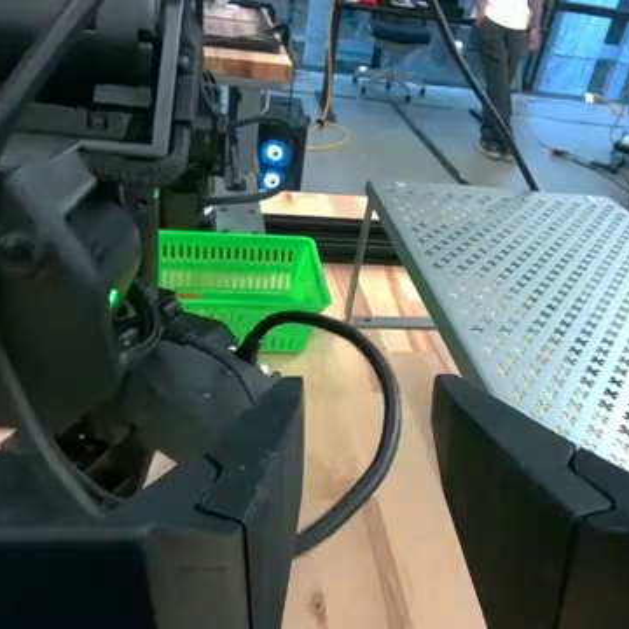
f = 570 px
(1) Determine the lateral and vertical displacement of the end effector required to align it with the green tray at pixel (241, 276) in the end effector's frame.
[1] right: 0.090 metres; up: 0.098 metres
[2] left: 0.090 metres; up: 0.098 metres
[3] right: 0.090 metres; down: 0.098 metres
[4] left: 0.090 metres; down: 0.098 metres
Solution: 4
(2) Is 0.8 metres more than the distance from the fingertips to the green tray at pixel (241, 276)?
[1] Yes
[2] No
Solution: 1
